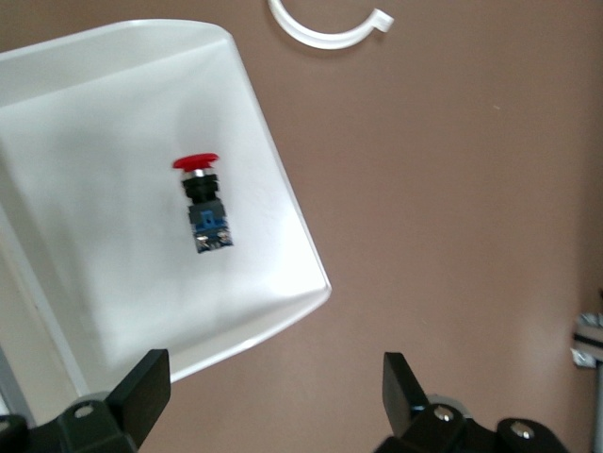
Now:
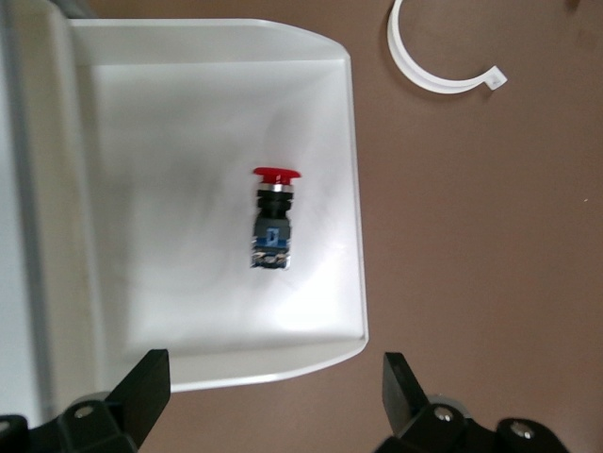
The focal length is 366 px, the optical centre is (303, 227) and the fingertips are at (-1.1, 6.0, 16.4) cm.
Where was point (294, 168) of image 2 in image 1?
[209, 151]
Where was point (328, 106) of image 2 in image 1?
[225, 86]
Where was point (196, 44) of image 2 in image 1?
[78, 62]
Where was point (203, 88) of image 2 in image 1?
[100, 103]
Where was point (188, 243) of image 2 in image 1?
[135, 252]
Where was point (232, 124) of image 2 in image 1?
[139, 128]
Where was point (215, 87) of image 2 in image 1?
[112, 98]
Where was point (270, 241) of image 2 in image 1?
[207, 224]
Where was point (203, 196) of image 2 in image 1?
[134, 205]
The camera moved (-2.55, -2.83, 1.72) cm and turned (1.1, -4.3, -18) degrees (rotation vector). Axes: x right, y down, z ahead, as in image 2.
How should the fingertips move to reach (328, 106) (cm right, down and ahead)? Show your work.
In image 1: (225, 86)
Lens distortion: small
With the camera's turn undone = (225, 86) rotated by (-1.1, 4.3, 18) degrees = (299, 82)
Disparity in x = 299 − 328 = -29 px
Pixels from centre = 299 − 303 = -4 px
Depth = (focal length × move right − pixels from centre × move ahead) / disparity = (366 × (-2.55) − (-4) × 1.72) / (-29) = (-933.3 − (-6.88)) / (-29) = -926.42 / (-29) = 31.9 cm
Right of the camera ≈ 2.1 cm
Down from the camera ≈ -10.7 cm
Offset = (right, down, depth) − fingertips = (2.1, -10.7, 31.9) − (-1.1, 6.0, 16.4) = (3.2, -16.7, 15.5) cm
Between the fingers? no
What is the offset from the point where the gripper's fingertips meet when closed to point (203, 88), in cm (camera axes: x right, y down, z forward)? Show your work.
In image 1: (100, 103)
Lens distortion: small
With the camera's turn undone = (100, 103) rotated by (-1.1, 4.3, 18) degrees = (180, 65)
Disparity in x = 180 − 203 = -23 px
Pixels from centre = 180 − 303 = -123 px
Depth = (focal length × move right − pixels from centre × move ahead) / disparity = (366 × (-2.55) − (-123) × 1.72) / (-23) = (-933.3 − (-211.56)) / (-23) = -721.74 / (-23) = 31.4 cm
Right of the camera ≈ -8.7 cm
Down from the camera ≈ -12.0 cm
Offset = (right, down, depth) − fingertips = (-8.7, -12.0, 31.4) − (-1.1, 6.0, 16.4) = (-7.6, -18.0, 15.0) cm
Between the fingers? no
